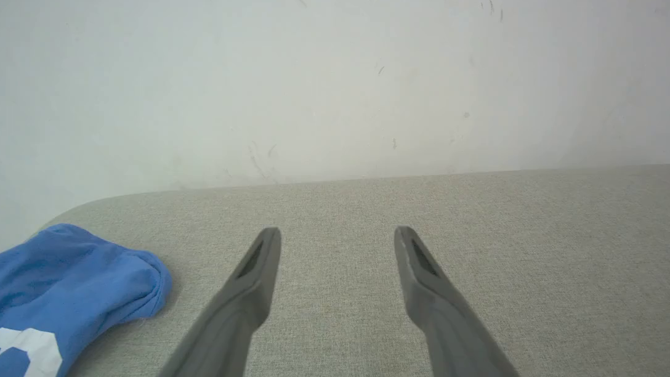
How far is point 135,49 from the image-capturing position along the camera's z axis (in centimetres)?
49.0

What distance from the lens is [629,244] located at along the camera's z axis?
28.1 centimetres

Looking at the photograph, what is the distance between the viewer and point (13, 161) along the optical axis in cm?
60.9

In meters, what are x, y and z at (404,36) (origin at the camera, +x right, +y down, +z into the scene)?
(0.108, -0.236, 0.469)

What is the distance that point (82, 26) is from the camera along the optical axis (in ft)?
1.542

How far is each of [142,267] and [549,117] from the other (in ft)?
2.157

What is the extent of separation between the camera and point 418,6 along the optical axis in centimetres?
44.6

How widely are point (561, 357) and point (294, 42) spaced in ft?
1.629

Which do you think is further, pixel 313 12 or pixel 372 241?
pixel 313 12

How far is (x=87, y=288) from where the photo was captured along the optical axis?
25.1 cm

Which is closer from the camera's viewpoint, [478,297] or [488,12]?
[478,297]

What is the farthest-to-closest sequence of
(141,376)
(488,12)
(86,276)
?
(488,12) > (86,276) > (141,376)

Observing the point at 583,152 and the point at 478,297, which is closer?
the point at 478,297

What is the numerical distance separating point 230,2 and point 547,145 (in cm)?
61.1

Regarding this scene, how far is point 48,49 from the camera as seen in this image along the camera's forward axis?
1.602 feet

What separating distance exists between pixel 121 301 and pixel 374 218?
0.245 m

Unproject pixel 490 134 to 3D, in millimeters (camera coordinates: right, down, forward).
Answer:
(293, -102, 563)

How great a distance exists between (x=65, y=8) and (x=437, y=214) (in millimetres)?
611

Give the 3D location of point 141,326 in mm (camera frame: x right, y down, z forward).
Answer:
(-159, 114, 254)

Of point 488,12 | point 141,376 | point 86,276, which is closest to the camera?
point 141,376

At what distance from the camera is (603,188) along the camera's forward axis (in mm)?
377

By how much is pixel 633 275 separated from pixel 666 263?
47 mm

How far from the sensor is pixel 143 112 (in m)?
0.551
